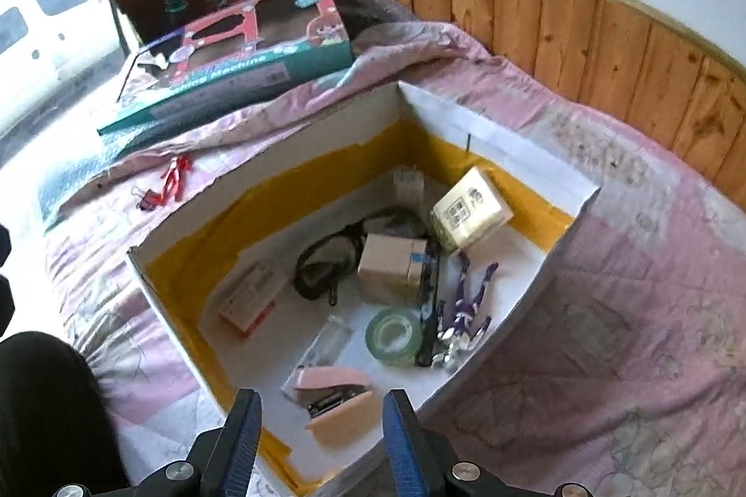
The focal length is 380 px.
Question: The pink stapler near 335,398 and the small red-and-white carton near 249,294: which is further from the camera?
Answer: the small red-and-white carton

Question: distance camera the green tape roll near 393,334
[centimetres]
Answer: 31.9 centimetres

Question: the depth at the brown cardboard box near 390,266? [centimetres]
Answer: 30.8 centimetres

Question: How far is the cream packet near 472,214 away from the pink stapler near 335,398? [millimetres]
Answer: 202 millimetres

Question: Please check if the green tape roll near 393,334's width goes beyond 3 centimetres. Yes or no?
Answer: yes

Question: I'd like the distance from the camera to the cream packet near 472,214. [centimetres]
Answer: 31.6 centimetres

